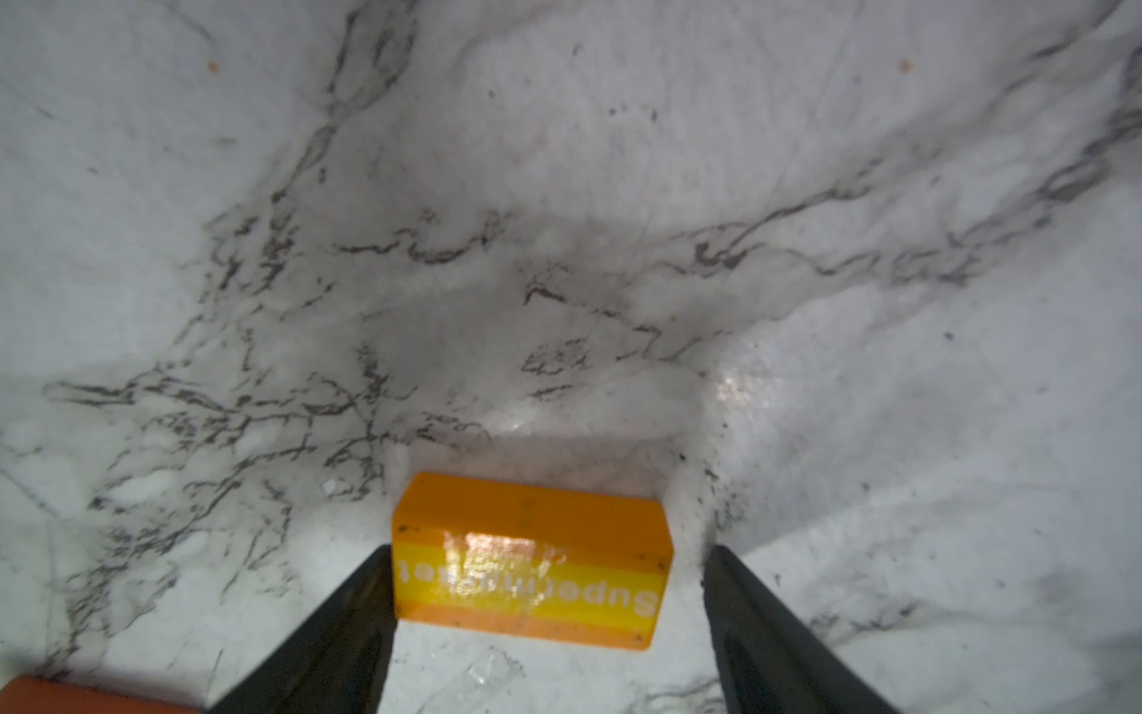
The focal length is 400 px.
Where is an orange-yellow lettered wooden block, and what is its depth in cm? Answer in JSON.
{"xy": [513, 559], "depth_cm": 8.1}
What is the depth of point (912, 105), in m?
0.065
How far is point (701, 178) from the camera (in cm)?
7.0
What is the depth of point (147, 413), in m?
0.091
